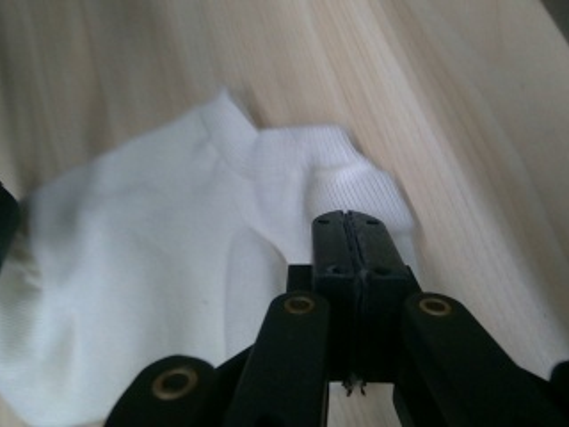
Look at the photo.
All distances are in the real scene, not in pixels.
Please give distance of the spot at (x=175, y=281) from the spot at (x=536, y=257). Roughly 108 millimetres.
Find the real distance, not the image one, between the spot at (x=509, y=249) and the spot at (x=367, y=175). Roughly 46 millimetres.
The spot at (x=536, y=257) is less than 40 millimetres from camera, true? No.
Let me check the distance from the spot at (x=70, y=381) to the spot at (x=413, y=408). Roughly 112 millimetres.
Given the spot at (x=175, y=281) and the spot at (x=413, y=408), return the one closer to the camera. The spot at (x=413, y=408).
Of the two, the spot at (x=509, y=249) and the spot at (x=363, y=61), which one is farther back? The spot at (x=363, y=61).
